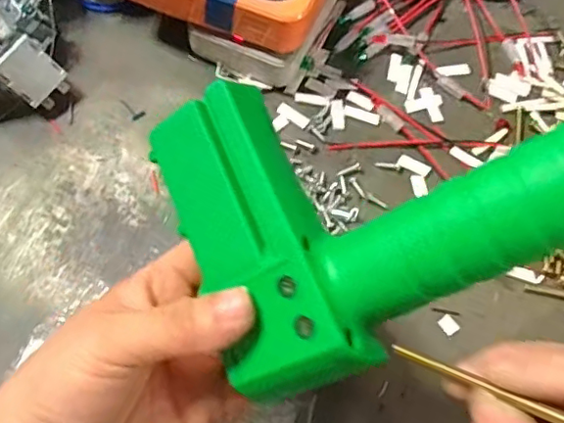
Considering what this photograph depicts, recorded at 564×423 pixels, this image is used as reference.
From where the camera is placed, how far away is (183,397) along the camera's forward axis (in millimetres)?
229

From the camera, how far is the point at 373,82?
0.368 metres

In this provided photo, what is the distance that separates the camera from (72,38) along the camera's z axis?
37.4 centimetres

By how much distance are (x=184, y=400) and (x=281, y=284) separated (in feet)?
0.228

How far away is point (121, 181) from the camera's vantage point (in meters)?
0.337

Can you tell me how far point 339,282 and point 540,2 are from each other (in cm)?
30.8

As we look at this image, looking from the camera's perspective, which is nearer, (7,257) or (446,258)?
(446,258)

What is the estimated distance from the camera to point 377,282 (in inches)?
7.63

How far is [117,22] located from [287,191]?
24.6 centimetres

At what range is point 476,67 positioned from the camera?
0.375 m

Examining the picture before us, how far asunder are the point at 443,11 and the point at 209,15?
172 mm

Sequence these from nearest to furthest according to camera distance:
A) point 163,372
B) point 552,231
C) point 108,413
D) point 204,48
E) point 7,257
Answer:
point 552,231 → point 108,413 → point 163,372 → point 7,257 → point 204,48

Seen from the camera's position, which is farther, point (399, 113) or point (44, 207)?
point (399, 113)

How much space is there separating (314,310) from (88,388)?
0.266 ft

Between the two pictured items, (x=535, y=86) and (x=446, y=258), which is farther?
(x=535, y=86)

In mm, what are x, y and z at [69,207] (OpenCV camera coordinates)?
(-129, -3, 328)

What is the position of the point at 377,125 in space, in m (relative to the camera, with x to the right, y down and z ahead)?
(0.058, -0.054, 0.359)

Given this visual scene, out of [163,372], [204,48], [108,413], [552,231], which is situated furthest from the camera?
[204,48]

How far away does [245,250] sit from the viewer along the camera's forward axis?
0.675 ft

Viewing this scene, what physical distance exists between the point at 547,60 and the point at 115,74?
0.283 m

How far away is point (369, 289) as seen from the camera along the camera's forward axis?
194mm

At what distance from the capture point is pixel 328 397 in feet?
0.974

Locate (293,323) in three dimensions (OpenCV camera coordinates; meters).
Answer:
(0.003, 0.038, 0.198)
